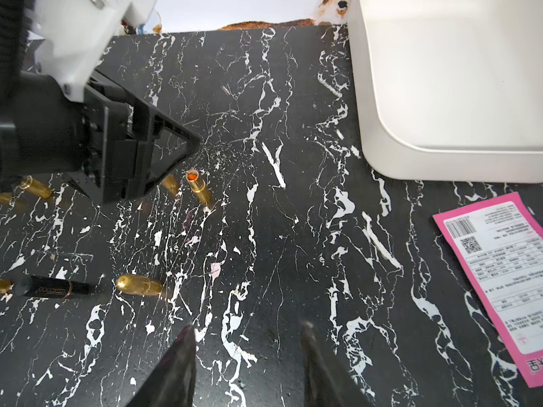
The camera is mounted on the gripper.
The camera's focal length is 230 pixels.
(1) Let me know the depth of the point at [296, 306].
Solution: Approx. 270 mm.
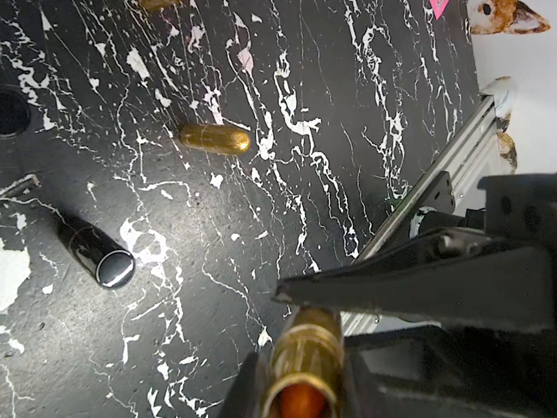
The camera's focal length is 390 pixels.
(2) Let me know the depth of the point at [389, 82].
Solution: Approx. 458 mm.
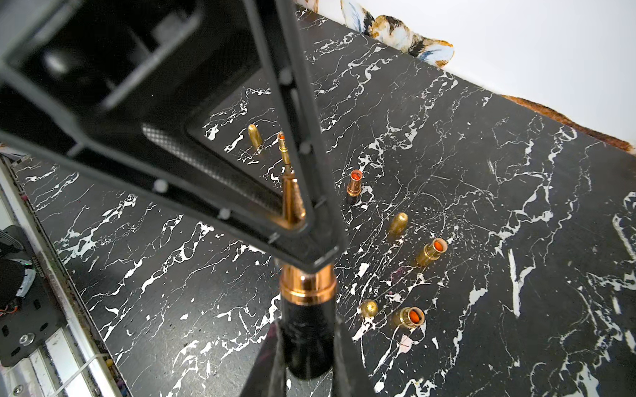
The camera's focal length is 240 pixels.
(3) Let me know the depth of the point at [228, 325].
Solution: Approx. 302 mm.
